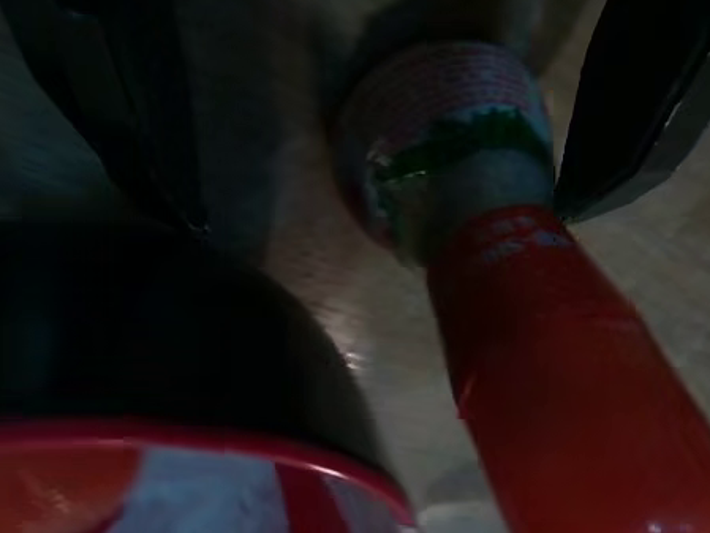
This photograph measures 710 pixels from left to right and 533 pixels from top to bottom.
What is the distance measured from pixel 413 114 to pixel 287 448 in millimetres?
55

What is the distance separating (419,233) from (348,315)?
0.216 feet

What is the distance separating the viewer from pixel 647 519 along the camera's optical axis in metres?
0.064

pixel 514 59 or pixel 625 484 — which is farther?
pixel 514 59

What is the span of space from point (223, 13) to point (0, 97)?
0.118 feet

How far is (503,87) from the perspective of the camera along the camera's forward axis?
96mm

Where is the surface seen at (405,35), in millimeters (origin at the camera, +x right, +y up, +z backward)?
(8, 37, -104)

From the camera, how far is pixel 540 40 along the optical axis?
11.1 cm

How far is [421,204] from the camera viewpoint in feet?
0.323

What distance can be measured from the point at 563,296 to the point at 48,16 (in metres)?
0.068

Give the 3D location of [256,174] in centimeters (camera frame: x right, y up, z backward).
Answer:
(-1.8, 1.7, -11.7)

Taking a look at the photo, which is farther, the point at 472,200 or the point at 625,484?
the point at 472,200

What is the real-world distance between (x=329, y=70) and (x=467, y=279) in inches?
1.70

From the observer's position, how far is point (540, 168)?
0.094 metres

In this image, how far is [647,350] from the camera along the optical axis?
0.244ft

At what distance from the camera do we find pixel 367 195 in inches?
4.13

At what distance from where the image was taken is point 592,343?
0.074 metres

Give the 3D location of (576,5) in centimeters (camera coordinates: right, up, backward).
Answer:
(3.6, 4.3, -10.7)

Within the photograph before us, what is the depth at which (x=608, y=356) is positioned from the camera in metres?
0.072

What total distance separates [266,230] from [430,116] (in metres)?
0.045

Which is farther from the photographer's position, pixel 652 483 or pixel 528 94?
pixel 528 94
